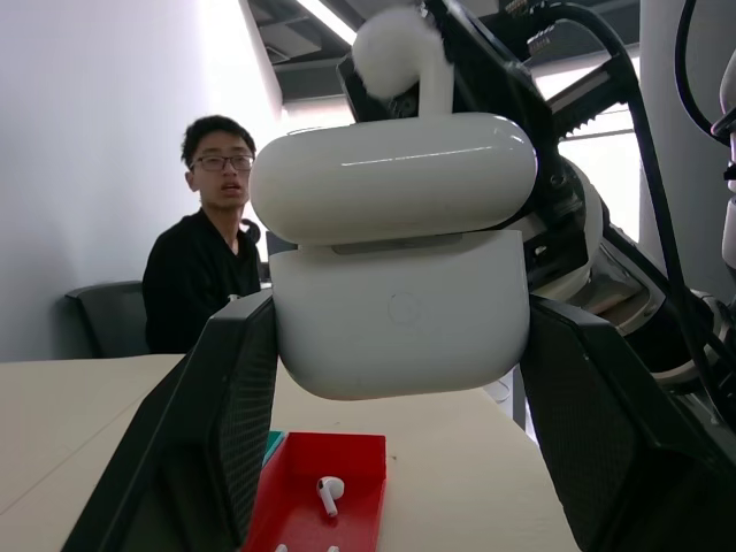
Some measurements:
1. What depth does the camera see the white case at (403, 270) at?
8.5 centimetres.
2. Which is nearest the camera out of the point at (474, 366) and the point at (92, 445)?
The point at (474, 366).
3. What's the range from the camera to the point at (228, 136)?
99.5 centimetres.
